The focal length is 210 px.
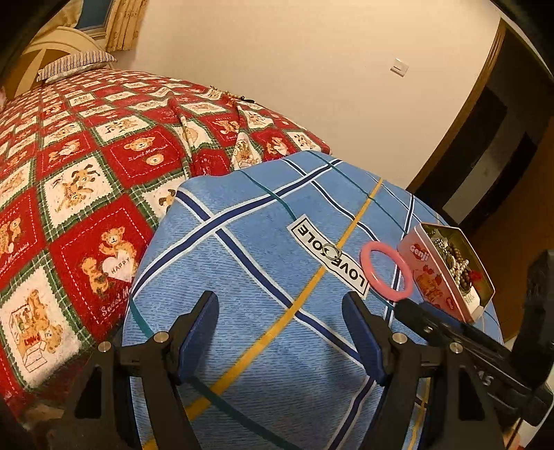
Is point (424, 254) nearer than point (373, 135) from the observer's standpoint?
Yes

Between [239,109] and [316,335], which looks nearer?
[316,335]

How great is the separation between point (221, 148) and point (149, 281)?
21.1 centimetres

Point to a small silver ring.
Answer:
(332, 250)

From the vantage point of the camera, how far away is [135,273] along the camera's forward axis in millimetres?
134

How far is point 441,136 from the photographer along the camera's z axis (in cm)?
89.2

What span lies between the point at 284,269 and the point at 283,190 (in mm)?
93

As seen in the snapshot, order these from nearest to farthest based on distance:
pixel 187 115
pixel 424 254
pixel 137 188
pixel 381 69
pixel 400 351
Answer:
pixel 400 351 < pixel 137 188 < pixel 424 254 < pixel 187 115 < pixel 381 69

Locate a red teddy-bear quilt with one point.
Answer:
[69, 172]

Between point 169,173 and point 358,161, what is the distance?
1.310m

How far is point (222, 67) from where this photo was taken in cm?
119.9

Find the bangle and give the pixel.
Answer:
(386,270)

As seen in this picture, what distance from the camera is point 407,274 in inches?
8.77

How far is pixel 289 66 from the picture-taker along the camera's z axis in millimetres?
1056

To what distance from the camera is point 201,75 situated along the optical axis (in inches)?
50.88

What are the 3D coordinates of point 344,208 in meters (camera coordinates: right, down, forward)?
(0.081, -0.037, 0.255)

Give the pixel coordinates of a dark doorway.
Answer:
[501,138]

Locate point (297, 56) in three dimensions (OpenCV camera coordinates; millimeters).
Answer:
(120, -1168, 990)

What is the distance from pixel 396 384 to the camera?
0.049 metres

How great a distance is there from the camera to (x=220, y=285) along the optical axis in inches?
4.91

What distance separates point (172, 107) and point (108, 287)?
1.064ft
